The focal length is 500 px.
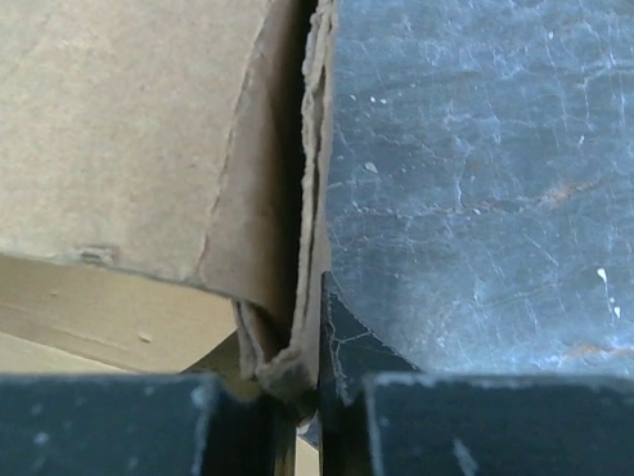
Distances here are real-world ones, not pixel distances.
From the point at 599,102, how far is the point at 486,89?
0.07 m

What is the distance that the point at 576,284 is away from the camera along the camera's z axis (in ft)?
1.04

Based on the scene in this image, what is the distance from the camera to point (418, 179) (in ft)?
1.10

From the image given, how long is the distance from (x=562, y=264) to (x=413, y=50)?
171mm

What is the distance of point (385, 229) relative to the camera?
338 millimetres

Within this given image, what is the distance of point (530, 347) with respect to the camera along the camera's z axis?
0.32 meters

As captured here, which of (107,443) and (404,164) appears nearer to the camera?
(107,443)

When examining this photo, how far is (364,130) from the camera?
0.34 meters

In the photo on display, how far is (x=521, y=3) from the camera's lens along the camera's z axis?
32.7cm

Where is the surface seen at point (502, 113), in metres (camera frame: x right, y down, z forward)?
(0.122, -0.081, 0.328)

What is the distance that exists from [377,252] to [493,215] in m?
0.08

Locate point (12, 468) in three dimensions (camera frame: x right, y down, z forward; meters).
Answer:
(-0.019, 0.014, 0.031)

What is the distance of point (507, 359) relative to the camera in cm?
32.4

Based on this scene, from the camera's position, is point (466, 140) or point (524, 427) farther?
point (466, 140)

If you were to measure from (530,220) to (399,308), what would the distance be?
0.10 meters

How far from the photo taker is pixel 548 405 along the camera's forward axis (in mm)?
34

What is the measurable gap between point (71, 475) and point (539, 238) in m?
0.33

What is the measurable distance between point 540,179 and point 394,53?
128 mm

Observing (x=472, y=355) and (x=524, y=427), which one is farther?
(x=472, y=355)

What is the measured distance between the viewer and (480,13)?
331 mm

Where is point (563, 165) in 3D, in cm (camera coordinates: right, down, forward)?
(15.8, -4.7, 32.1)
